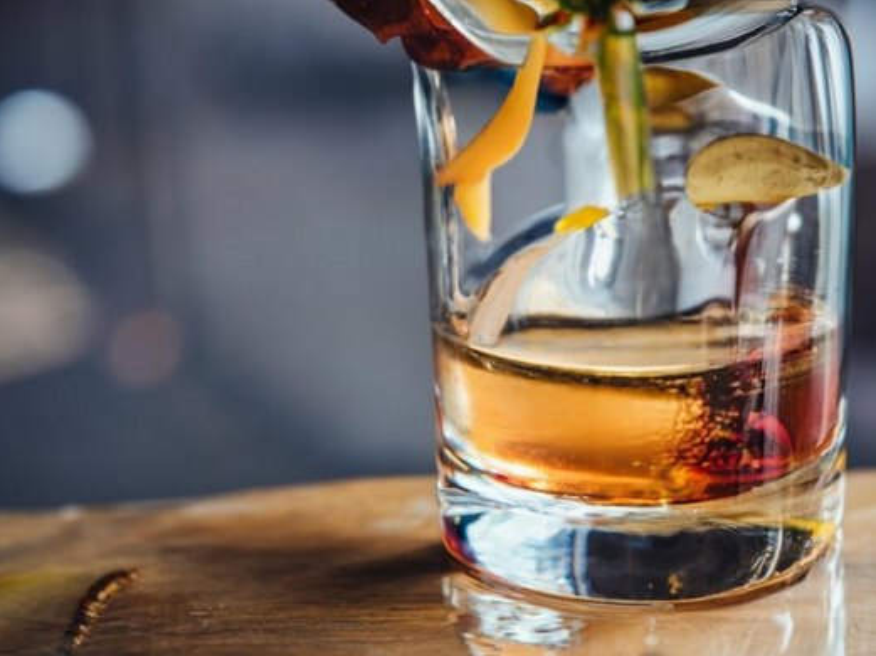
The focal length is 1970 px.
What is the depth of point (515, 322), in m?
0.389
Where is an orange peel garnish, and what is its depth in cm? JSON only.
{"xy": [495, 145], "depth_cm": 38.0}
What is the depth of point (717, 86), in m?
0.382
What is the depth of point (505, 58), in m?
0.378
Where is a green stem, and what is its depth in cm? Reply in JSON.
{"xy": [626, 106], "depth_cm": 35.8}
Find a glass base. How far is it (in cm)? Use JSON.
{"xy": [641, 537], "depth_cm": 37.5}
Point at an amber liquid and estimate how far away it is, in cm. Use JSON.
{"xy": [644, 402], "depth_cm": 37.2}
